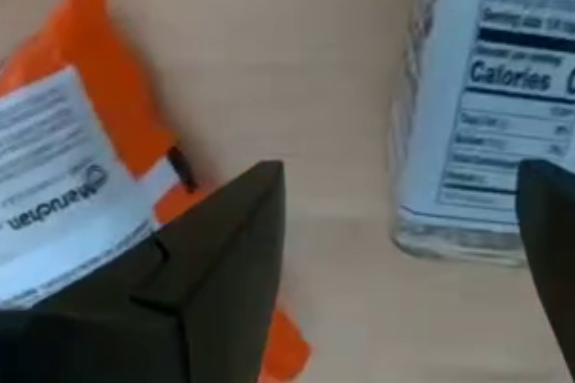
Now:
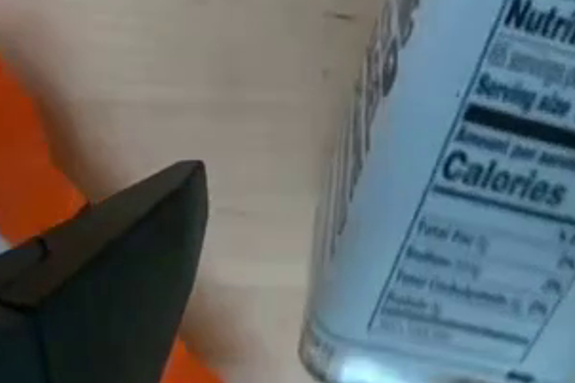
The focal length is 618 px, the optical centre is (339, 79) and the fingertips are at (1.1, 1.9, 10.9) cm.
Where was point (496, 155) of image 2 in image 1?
[502, 60]
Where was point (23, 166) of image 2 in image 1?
[134, 110]
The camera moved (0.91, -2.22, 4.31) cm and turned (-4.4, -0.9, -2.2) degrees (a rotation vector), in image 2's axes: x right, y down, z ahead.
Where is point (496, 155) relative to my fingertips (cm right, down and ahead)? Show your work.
Match in image 1: (502, 60)
Lens distortion: small
With the camera's turn undone = (502, 60) rotated by (4.4, 0.9, 2.2) degrees = (515, 19)
Parallax in y = 19 - 155 = -136 px
Pixels from centre = 19 - 79 = -60 px
Depth = (focal length · move down - pixels from centre · move ahead) / parallax = (618 · (-2.22) - (-60) · 4.31) / (-136) = (-1371.96 - (-258.6)) / (-136) = -1113.36 / (-136) = 8.2 cm
Right of the camera = (x - centre x) · depth / focal length = (496 - 339) · 8.2 / 618 = 2.1 cm
Down from the camera = (y - centre y) · depth / focal length = (155 - 79) · 8.2 / 618 = 1.0 cm
Offset = (right, down, depth) - fingertips = (2.1, 1.0, 8.2) - (1.1, 1.9, 10.9) = (1.0, -0.9, -2.7) cm
Between the fingers? maybe
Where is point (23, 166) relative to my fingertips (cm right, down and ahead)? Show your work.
Match in image 1: (134, 110)
Lens distortion: small
With the camera's turn undone = (134, 110) rotated by (4.4, 0.9, 2.2) degrees = (145, 55)
Parallax in x = 145 - 23 = 122 px
Pixels from centre = 145 - 339 = -194 px
Depth = (focal length · move right - pixels from centre · move ahead) / parallax = (618 · 0.91 - (-194) · 4.31) / 122 = (562.38 - (-836.14)) / 122 = 1398.52 / 122 = 11.5 cm
Right of the camera = (x - centre x) · depth / focal length = (23 - 339) · 11.5 / 618 = -5.9 cm
Down from the camera = (y - centre y) · depth / focal length = (166 - 79) · 11.5 / 618 = 1.6 cm
Offset = (right, down, depth) - fingertips = (-5.9, 1.6, 11.5) - (1.1, 1.9, 10.9) = (-7.0, -0.3, 0.6) cm
Between the fingers? no
